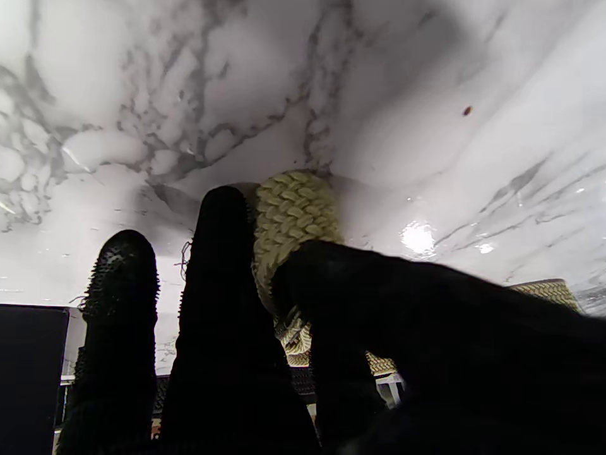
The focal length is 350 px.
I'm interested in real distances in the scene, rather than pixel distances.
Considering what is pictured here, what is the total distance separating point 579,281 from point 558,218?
0.186 metres

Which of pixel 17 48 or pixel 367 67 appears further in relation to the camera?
pixel 367 67

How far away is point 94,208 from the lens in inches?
4.37

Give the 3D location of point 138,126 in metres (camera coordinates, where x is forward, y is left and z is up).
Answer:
(0.089, 0.044, 0.027)

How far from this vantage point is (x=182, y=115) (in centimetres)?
9.0

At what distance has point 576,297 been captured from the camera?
1.324 feet

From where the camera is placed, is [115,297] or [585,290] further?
[585,290]

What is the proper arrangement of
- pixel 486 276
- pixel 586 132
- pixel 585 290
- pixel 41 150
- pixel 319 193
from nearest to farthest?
1. pixel 41 150
2. pixel 319 193
3. pixel 586 132
4. pixel 486 276
5. pixel 585 290

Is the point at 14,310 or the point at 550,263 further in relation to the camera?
the point at 550,263

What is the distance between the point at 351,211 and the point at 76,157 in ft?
0.337

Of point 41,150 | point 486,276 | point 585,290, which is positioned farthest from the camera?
point 585,290

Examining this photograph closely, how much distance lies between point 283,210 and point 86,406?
74 mm

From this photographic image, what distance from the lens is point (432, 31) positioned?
0.287ft

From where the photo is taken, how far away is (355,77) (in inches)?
3.65

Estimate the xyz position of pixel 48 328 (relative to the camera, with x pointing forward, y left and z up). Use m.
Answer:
(0.157, 0.125, -0.050)

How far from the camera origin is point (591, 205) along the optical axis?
0.197m

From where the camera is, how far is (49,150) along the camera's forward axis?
8.8 cm

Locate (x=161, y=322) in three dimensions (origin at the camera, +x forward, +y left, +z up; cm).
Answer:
(21.2, 9.1, -6.1)

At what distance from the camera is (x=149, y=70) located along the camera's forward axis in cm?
7.7

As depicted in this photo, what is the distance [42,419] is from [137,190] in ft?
0.384

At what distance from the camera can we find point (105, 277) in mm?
95

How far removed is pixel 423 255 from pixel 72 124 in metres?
0.184
